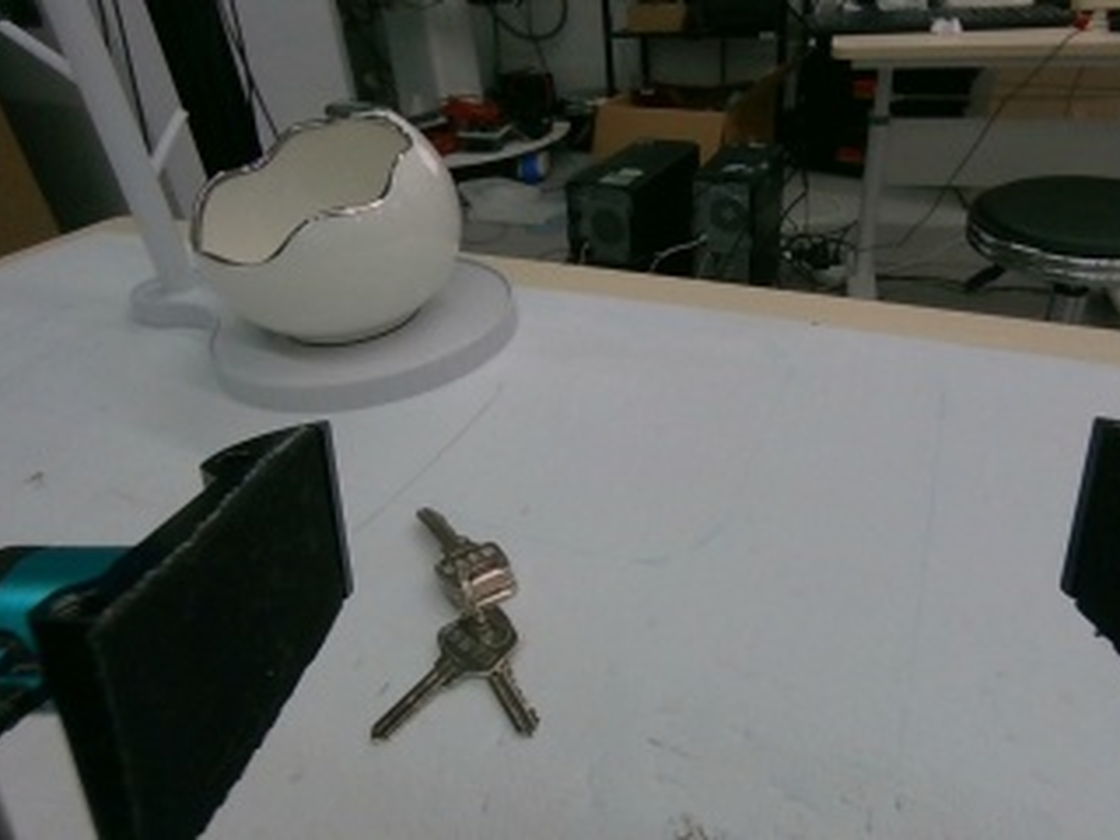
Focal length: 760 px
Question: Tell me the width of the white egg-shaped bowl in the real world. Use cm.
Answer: 12.6 cm

